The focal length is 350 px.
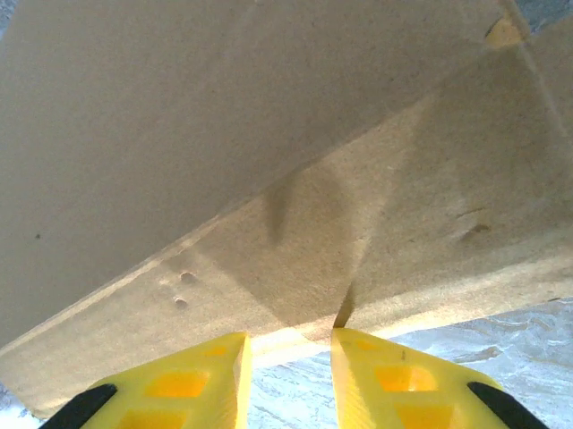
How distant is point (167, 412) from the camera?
0.193 ft

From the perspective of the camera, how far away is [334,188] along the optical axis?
0.279 ft

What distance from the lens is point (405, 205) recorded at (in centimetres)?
8.0

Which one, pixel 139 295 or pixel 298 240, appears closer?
pixel 298 240

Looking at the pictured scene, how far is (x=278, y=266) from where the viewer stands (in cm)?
9.9

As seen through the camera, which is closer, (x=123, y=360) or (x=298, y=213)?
(x=298, y=213)

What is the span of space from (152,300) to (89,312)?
0.045 metres

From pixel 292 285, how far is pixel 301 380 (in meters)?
0.177

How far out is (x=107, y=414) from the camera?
0.056 meters

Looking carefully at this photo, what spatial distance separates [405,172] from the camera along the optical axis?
78 millimetres

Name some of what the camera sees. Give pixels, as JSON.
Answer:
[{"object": "box", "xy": [269, 178]}]

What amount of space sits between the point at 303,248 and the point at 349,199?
0.062ft

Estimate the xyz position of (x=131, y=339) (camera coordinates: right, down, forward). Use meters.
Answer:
(-0.065, 0.052, 0.144)

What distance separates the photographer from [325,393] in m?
0.240

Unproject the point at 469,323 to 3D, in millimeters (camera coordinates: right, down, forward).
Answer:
(92, 56, 176)

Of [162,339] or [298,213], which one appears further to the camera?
[162,339]

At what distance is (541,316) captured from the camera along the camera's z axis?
6.26 inches

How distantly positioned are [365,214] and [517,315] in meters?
0.129
